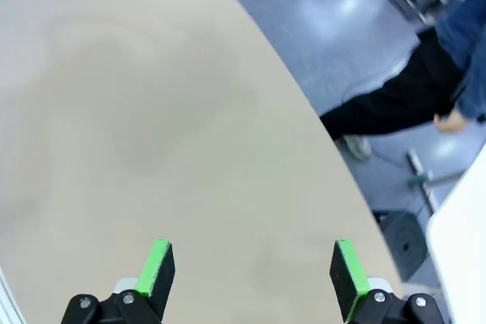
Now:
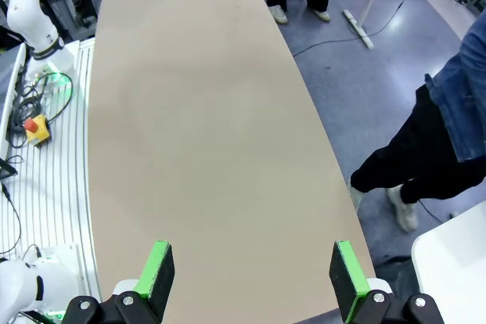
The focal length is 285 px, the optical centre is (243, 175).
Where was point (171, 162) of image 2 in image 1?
[106, 209]
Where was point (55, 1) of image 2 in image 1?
out of view
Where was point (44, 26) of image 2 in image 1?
out of view
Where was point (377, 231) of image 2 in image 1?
hidden
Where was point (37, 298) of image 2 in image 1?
out of view
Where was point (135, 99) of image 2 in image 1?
[27, 117]
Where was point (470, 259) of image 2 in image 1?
[476, 223]
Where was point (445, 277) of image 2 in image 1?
[460, 251]
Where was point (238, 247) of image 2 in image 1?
[243, 309]
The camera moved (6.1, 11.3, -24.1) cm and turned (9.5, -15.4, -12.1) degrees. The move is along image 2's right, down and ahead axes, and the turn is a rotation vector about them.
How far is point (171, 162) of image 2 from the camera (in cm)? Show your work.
Match in image 1: (106, 209)
Lens distortion: too large to triangulate
Estimated depth ≈ 64.4 cm
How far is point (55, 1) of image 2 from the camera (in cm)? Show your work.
Match in image 1: out of view, so can't triangulate
Estimated depth ≈ 136.7 cm
